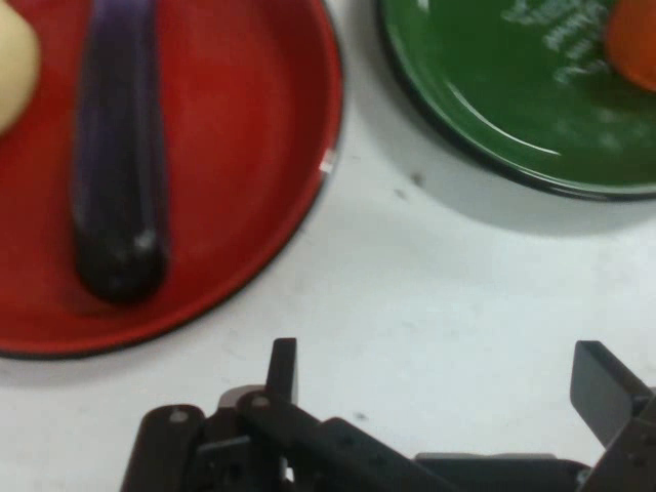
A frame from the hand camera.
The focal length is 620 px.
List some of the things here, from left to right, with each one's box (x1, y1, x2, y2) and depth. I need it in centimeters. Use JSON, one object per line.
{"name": "red plate", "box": [0, 0, 342, 358], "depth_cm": 31.6}
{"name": "pale yellow potato", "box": [0, 0, 40, 135], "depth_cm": 28.5}
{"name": "purple eggplant", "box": [72, 0, 169, 302], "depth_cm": 26.9}
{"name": "green plate", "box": [378, 0, 656, 199], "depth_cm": 32.0}

